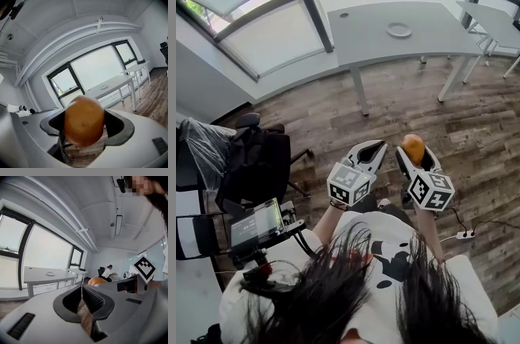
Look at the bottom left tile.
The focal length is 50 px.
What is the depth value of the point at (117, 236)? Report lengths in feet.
9.3
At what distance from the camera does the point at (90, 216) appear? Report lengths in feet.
6.3
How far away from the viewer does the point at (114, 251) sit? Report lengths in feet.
9.7
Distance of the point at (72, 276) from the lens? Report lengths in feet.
3.0
